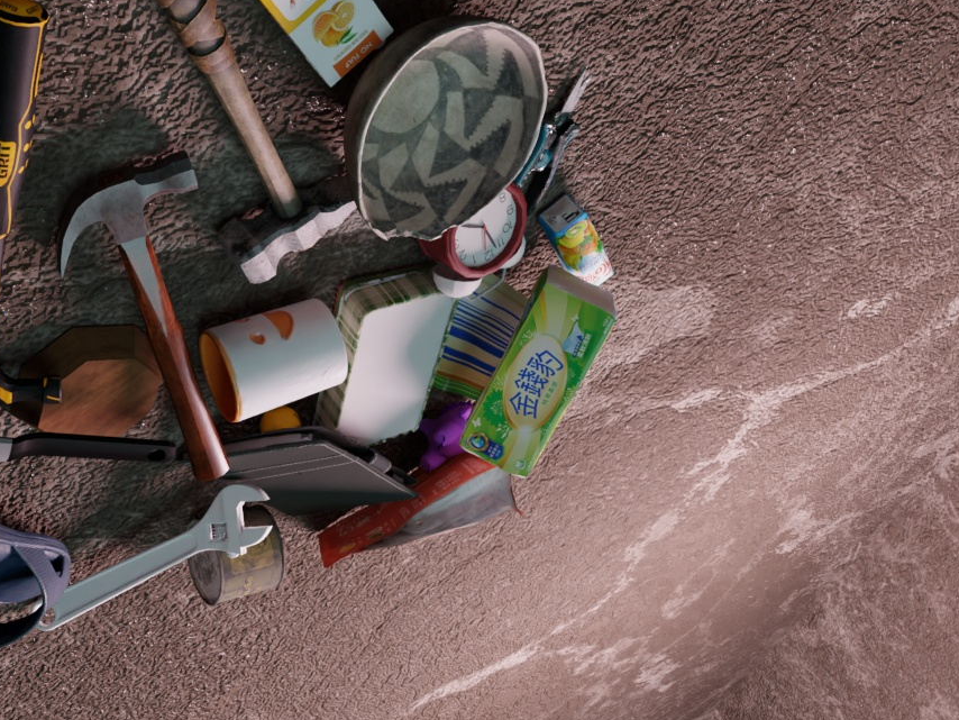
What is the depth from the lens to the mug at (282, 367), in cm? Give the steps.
Edges: (206, 382), (343, 336)
Physical size parallel to the image plane ≈ 12.4 cm
Apparent size = √((343 − 206)² + (382 − 336)²) = 145 px
Focal length ≈ 1030 px
Depth = focal length × physical size / apparent size = 1030 × 12.4 / 145 = 88.1 cm
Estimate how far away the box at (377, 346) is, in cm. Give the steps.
Edges: (414, 270), (364, 444)
Physical size parallel to the image plane ≈ 17.6 cm
Apparent size = √((414 − 364)² + (444 − 270)²) = 181 px
Depth = focal length × physical size / apparent size = 1030 × 17.6 / 181 = 100.2 cm
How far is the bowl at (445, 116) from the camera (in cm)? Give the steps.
Edges: (437, 18), (436, 237)
Physical size parallel to the image plane ≈ 16.5 cm
Apparent size = √((437 − 436)² + (237 − 18)²) = 219 px
Depth = focal length × physical size / apparent size = 1030 × 16.5 / 219 = 77.6 cm
